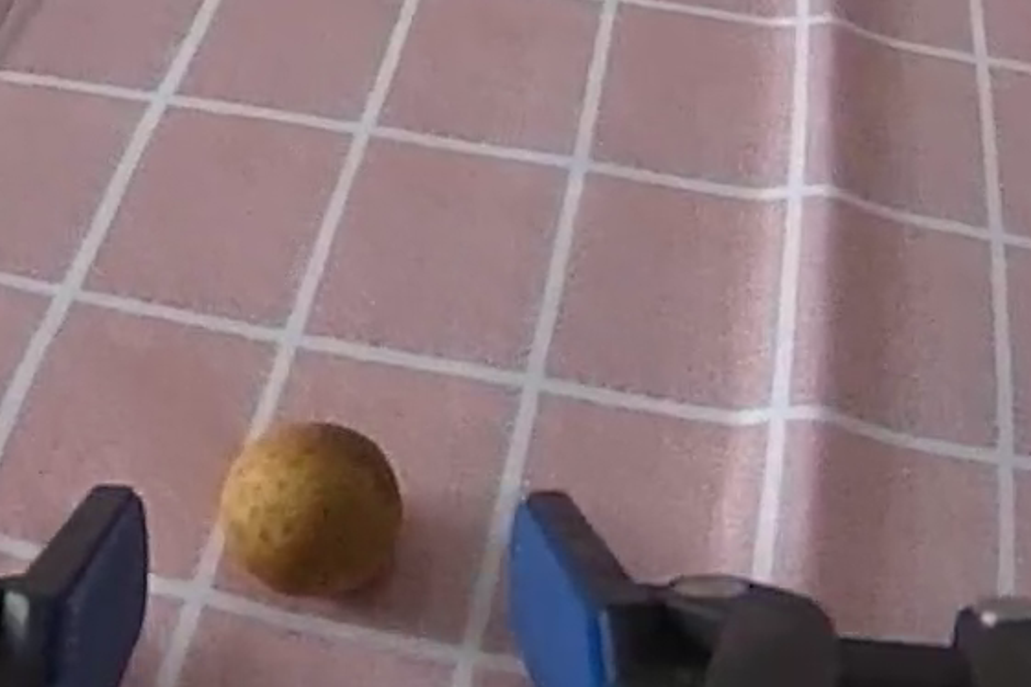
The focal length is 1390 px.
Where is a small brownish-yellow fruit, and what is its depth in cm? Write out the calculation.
Pixel: (307, 502)
Edges: (221, 509), (401, 509)
Apparent span = 401 - 221 = 180 px
Actual span ~ 2.4 cm
Distance from the camera = focal length * actual span / apparent span = 1390 * 2.4 / 180 = 18.5 cm
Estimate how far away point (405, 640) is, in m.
0.185
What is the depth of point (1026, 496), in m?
0.192
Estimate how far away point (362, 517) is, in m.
0.182
